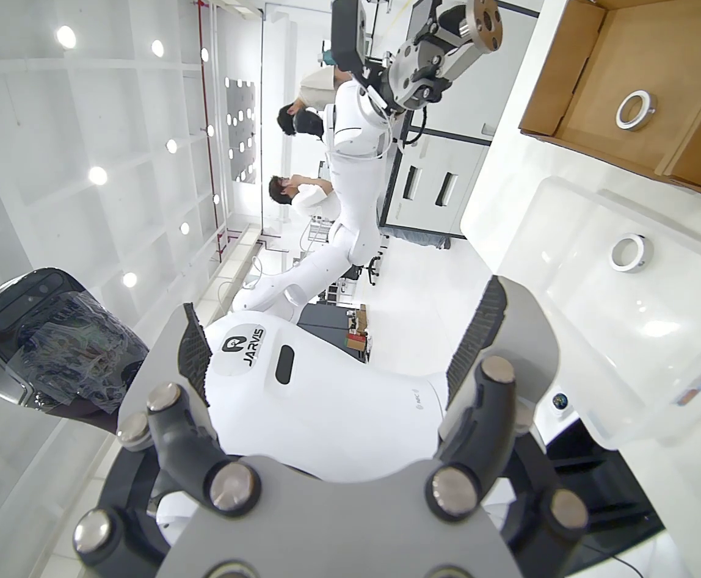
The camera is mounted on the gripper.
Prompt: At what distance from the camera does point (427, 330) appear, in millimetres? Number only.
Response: 3170

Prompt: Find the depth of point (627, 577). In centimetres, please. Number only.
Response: 56.5

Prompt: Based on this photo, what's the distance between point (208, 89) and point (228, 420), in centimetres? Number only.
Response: 674.3

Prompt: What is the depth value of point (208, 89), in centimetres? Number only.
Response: 527.1

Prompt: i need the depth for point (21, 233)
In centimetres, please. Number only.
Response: 269.2

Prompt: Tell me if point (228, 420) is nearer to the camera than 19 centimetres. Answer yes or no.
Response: no

